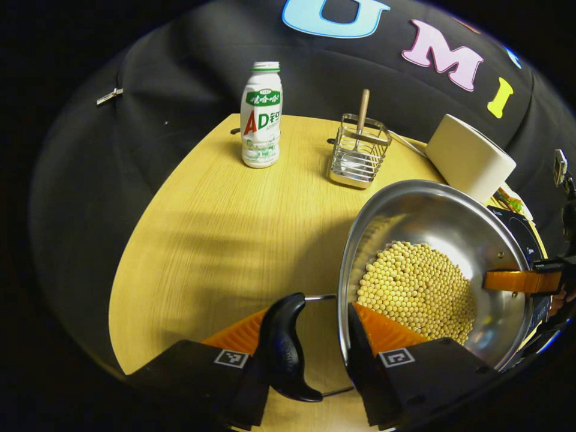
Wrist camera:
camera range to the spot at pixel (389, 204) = 171 millimetres
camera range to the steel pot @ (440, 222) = 196 millimetres
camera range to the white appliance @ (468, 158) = 257 millimetres
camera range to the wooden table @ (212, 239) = 216 millimetres
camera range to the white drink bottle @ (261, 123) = 243 millimetres
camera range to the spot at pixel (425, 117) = 499 millimetres
